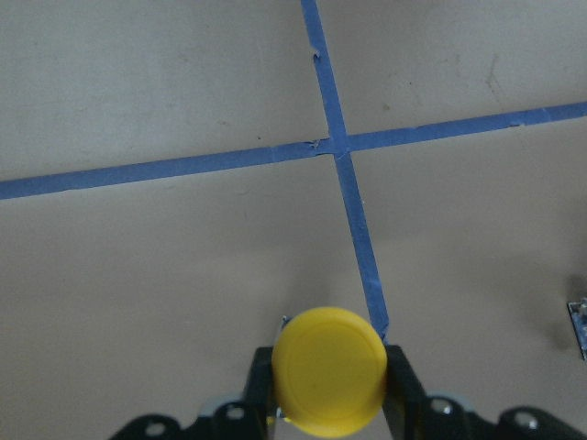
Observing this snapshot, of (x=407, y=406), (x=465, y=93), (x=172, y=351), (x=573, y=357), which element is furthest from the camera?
(x=465, y=93)

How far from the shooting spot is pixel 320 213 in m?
0.237

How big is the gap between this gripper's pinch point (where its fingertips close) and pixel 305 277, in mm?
75

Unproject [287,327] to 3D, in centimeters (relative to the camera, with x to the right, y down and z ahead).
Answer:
(-0.4, 3.9, 14.8)

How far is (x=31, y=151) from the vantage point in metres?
0.228

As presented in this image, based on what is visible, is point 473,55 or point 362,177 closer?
point 362,177

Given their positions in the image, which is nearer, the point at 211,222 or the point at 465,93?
the point at 211,222

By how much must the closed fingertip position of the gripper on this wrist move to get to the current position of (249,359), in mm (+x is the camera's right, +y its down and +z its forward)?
(-36, 13, 57)

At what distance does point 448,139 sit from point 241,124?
0.406 feet

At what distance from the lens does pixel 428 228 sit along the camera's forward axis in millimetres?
242

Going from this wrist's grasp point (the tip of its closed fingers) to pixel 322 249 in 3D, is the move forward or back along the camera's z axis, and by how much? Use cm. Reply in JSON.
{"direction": "forward", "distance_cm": 7.3}

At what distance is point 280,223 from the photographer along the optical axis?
0.234 m

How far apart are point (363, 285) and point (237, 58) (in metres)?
0.153

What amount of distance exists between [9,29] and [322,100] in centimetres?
18.5

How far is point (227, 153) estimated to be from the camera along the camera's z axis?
24.0 centimetres

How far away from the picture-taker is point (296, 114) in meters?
0.250

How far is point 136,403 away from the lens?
0.677ft

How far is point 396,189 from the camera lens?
246mm

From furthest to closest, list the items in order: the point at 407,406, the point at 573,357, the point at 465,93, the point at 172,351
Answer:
the point at 465,93, the point at 573,357, the point at 172,351, the point at 407,406

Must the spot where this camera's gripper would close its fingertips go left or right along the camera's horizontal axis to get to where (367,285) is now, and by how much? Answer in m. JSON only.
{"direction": "right", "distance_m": 0.026}

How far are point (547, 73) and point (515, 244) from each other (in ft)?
0.387

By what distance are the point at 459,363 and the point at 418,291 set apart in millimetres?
43

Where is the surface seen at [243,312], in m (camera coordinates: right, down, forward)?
(-0.029, 0.050, 0.221)

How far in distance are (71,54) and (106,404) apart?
0.631ft

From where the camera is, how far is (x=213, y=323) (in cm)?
21.9

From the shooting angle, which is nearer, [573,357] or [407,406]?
[407,406]

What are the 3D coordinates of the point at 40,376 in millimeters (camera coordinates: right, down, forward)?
(-125, 77, 205)
